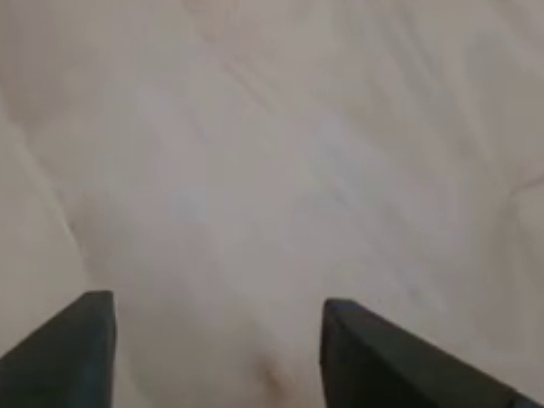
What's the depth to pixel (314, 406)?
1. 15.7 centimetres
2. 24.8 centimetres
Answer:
1
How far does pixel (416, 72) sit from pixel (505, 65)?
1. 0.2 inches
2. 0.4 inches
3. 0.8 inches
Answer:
3
